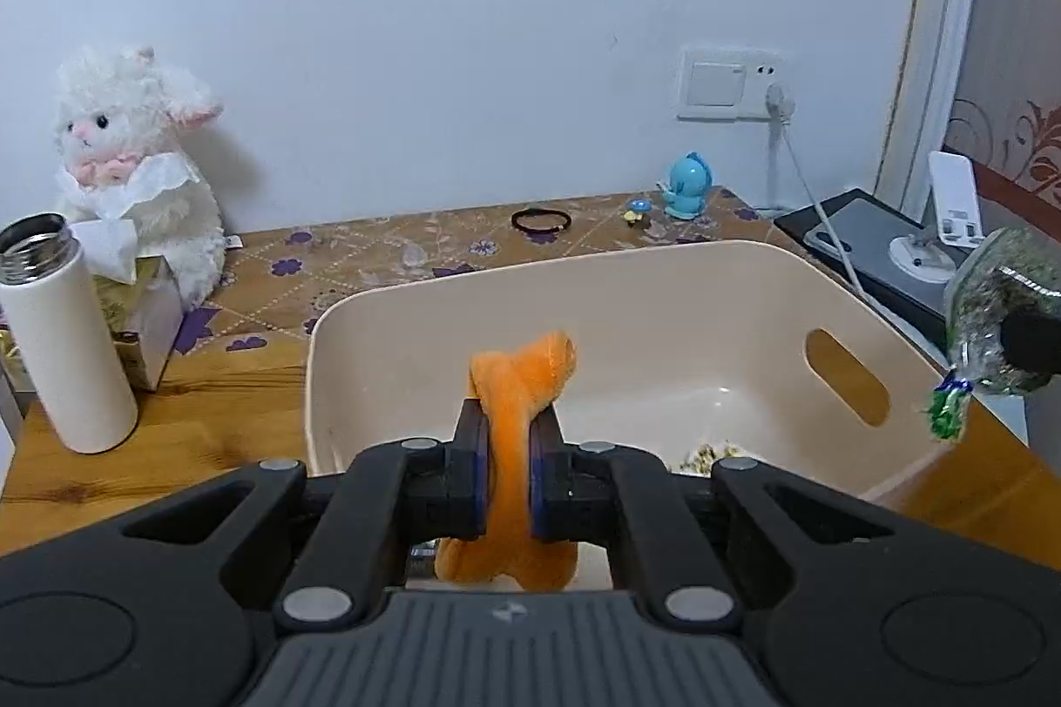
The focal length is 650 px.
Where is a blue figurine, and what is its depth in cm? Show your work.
Position in the image: (687, 182)
Endpoints: (674, 219), (701, 158)
Size in the image = √((701 − 674)² + (219 − 158)²) = 67 px
Physical size ≈ 7.3 cm
Depth = focal length × physical size ÷ size in the image = 650 × 7.3 ÷ 67 = 70.8 cm
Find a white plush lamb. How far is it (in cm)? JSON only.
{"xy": [133, 161], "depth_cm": 45.4}
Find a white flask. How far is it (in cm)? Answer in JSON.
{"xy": [60, 335], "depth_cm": 31.2}
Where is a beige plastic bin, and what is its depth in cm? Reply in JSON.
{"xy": [683, 284], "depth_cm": 39.4}
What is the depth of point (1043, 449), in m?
0.652
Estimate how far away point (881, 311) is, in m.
0.644
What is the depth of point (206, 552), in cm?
6.5
